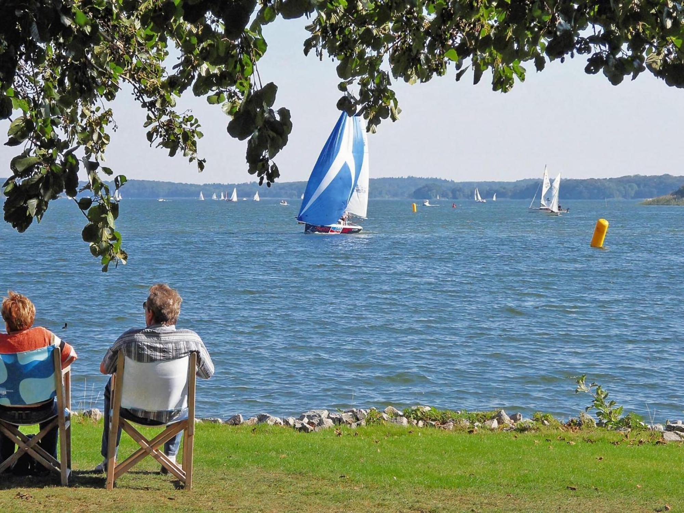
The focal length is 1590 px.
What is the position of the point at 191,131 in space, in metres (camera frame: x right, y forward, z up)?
(-1.05, 11.06, 0.87)

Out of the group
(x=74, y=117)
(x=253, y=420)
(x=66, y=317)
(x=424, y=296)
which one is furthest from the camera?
(x=424, y=296)

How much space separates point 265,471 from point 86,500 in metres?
2.36

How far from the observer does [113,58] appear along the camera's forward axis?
973 centimetres

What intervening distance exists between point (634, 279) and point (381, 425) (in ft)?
184

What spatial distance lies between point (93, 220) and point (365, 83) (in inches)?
75.3

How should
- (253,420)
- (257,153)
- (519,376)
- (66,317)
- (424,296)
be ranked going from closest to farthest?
(257,153) < (253,420) < (519,376) < (66,317) < (424,296)

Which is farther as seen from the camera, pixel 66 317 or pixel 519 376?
pixel 66 317

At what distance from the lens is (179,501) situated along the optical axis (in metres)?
9.41

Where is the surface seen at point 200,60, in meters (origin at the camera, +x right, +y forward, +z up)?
(-0.59, 6.68, 0.82)

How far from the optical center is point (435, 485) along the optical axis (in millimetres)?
10977

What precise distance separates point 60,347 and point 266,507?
1.63 meters

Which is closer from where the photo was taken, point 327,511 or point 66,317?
point 327,511

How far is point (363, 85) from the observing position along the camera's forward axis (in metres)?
8.92

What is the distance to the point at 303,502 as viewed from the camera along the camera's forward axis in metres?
9.81

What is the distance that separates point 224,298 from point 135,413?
47682mm

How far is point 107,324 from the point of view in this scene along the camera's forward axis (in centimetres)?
4450

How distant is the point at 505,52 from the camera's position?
610cm

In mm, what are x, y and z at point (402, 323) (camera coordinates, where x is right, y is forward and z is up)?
(1761, 46469, -1940)

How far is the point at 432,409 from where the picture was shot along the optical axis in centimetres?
1958

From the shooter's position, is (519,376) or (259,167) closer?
(259,167)

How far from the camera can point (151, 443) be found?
9609mm

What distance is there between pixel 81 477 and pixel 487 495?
2673 millimetres
